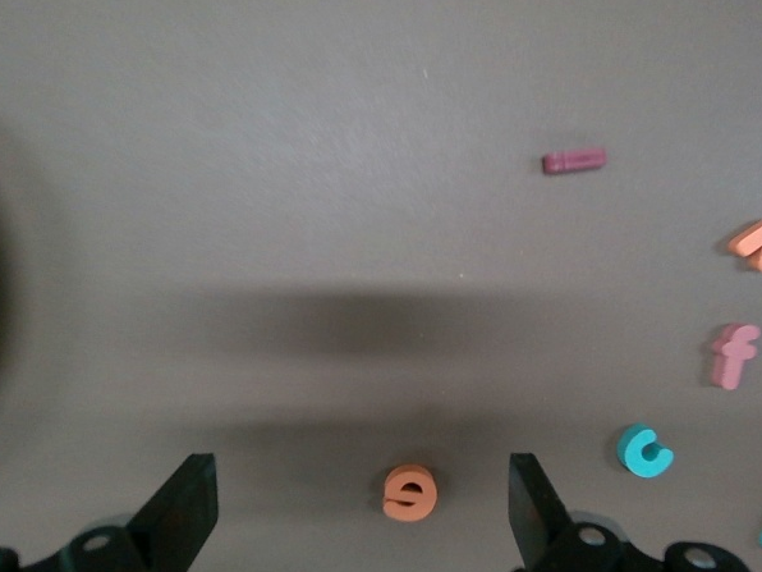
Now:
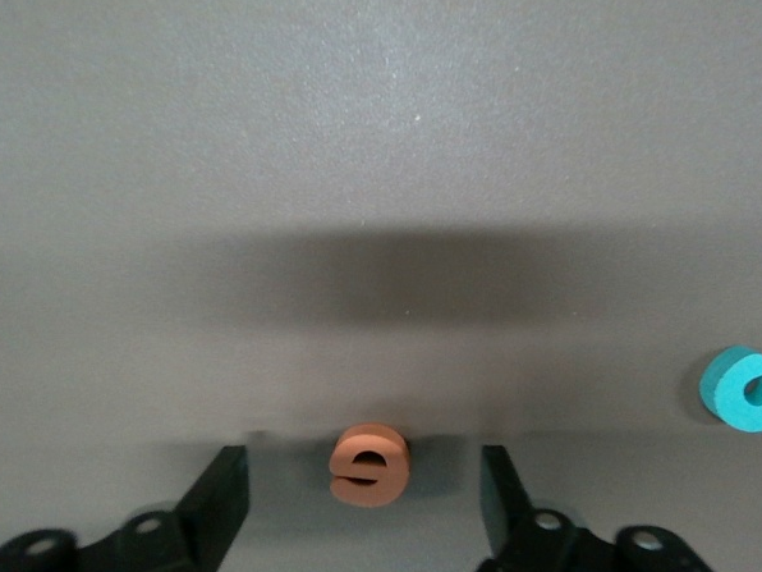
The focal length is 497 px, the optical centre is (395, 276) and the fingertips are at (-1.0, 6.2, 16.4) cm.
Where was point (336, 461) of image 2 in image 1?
[389, 488]
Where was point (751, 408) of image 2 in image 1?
[645, 463]
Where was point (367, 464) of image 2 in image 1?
[410, 491]
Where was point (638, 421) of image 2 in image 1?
[580, 469]
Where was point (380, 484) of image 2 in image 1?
[417, 504]
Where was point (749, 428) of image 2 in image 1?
[645, 475]
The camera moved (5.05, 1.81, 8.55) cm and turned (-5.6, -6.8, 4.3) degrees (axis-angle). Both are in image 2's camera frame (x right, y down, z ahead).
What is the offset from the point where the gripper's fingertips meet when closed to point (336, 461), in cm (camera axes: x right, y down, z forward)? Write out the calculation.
Same point in image 1: (389, 488)
Lens distortion: small
With the camera's turn undone = (389, 488) rotated by (5.6, 6.8, -4.3) degrees = (461, 432)
Shift in x = 461 - 336 = 125 px
Pixels from centre = 461 - 395 = 66 px
Depth = (focal length × move right - pixels from centre × move ahead) / shift = (497 × 5.05 - 66 × 8.55) / 125 = (2509.85 - 564.3) / 125 = 1945.55 / 125 = 15.6 cm
Right of the camera = (x - centre x) × depth / focal length = (336 - 395) × 15.6 / 497 = -1.9 cm
Down from the camera = (y - centre y) × depth / focal length = (461 - 276) × 15.6 / 497 = 5.8 cm
From the fingertips = (right, down, depth) - fingertips = (-1.9, 5.8, 15.6) - (-1.0, 6.2, 16.4) = (-0.9, -0.4, -0.8) cm
Between the fingers? yes
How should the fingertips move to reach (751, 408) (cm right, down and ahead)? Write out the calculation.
Same point in image 1: (645, 463)
Lens distortion: small
With the camera's turn undone = (645, 463) rotated by (5.6, 6.8, -4.3) degrees = (727, 398)
Shift in x = 727 - 751 = -24 px
Pixels from centre = 727 - 395 = 332 px
Depth = (focal length × move right - pixels from centre × move ahead) / shift = (497 × 5.05 - 332 × 8.55) / (-24) = (2509.85 - 2838.6) / (-24) = -328.75 / (-24) = 13.7 cm
Right of the camera = (x - centre x) × depth / focal length = (751 - 395) × 13.7 / 497 = 9.8 cm
Down from the camera = (y - centre y) × depth / focal length = (408 - 276) × 13.7 / 497 = 3.6 cm
From the fingertips = (right, down, depth) - fingertips = (9.8, 3.6, 13.7) - (-1.0, 6.2, 16.4) = (10.8, -2.6, -2.7) cm
Between the fingers? no
